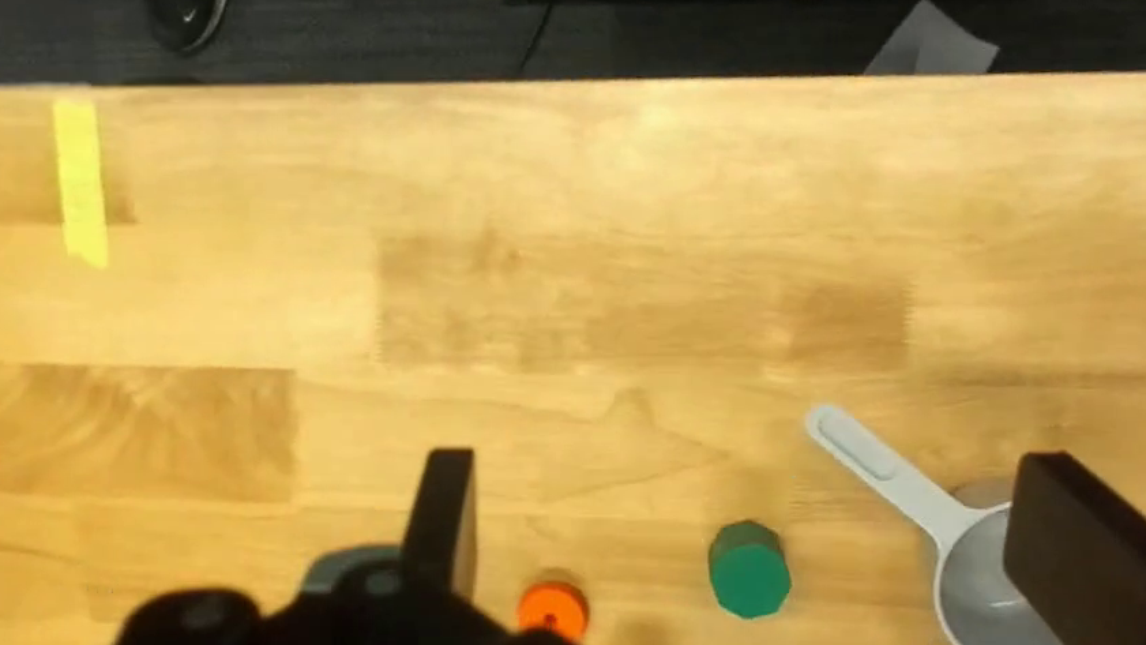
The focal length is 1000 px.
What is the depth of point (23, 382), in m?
0.559
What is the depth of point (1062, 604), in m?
0.144
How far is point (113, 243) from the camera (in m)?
0.537
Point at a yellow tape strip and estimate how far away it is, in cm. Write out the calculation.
Location: (82, 184)
Opposite edges: (73, 100), (87, 262)
Span in the image = √((87 − 73)² + (262 − 100)²) = 163 px
True span ≈ 8.5 cm
Distance from the camera = focal length × true span / span in the image = 1000 × 8.5 / 163 = 52.1 cm
